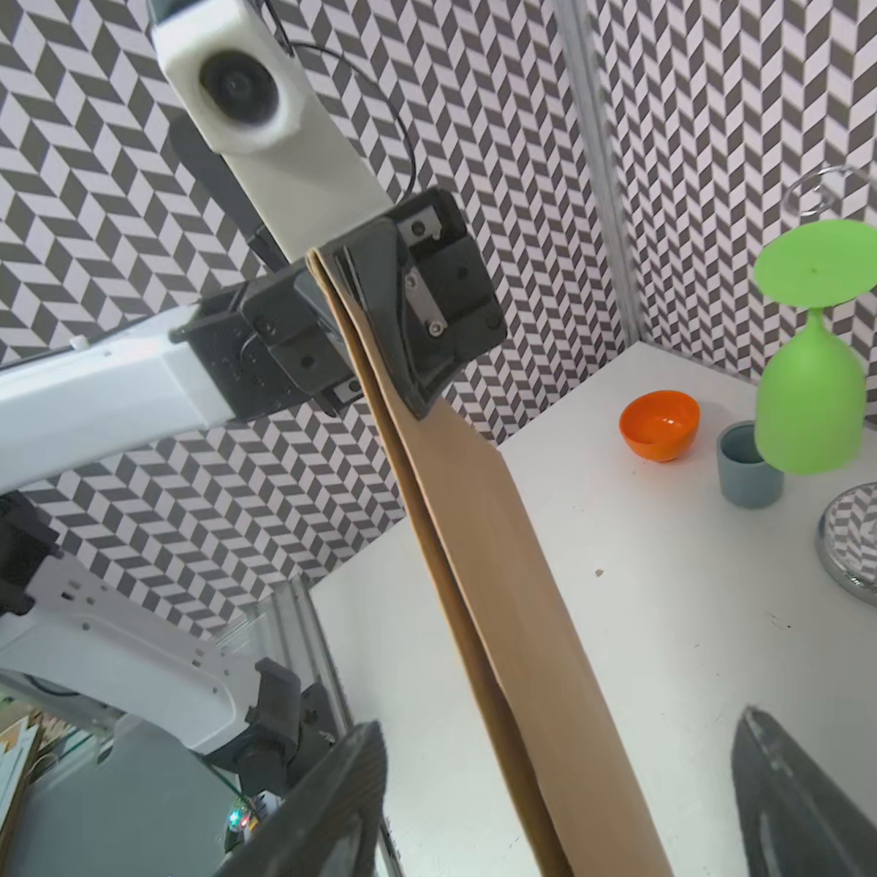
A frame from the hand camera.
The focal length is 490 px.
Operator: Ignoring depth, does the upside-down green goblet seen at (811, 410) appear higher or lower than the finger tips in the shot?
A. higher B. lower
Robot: A.
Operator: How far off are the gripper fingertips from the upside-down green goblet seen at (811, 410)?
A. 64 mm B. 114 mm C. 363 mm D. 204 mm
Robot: C.
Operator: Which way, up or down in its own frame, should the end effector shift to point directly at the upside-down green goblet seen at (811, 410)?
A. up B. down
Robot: B.
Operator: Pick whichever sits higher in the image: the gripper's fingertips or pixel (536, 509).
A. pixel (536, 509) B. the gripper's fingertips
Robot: A.
